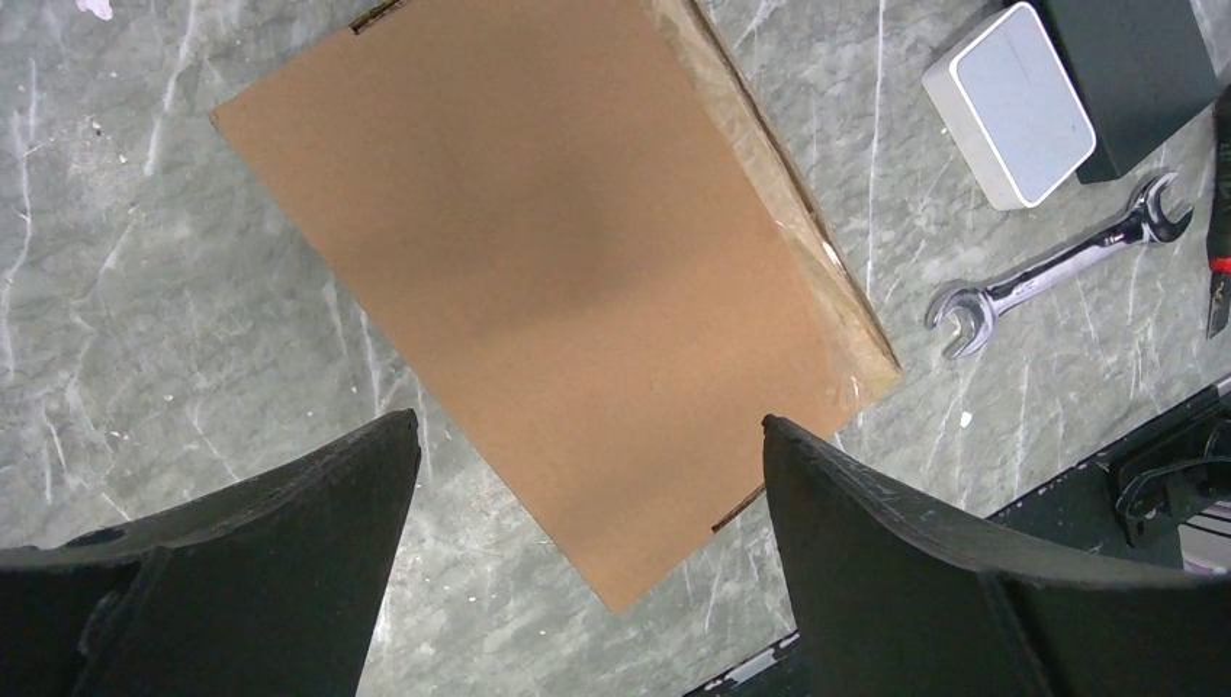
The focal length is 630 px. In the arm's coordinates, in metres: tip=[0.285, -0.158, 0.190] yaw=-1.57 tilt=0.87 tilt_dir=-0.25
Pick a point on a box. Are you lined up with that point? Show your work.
Box: pixel (485, 145)
Spot straight below the gripper: (520, 379)
Error right in the picture ≈ -0.015 m
Error up in the picture ≈ 0.092 m
Picture right, in the arm's axes = (cos(yaw), sin(yaw)) = (cos(-1.57), sin(-1.57)) = (0.001, -1.000)
Picture up, in the arm's axes = (-sin(yaw), cos(yaw)) = (1.000, 0.001)
Move = error right × picture right + error up × picture up = -0.015 × (0.001, -1.000) + 0.092 × (1.000, 0.001) = (0.092, 0.015) m
Target = tip + move = (0.285, -0.158) + (0.092, 0.015) = (0.377, -0.143) m
Length of the move = √(0.092² + 0.015²) = 0.093 m
Lined up (within 0.02 m)? 0.093 ≥ 0.02, so no
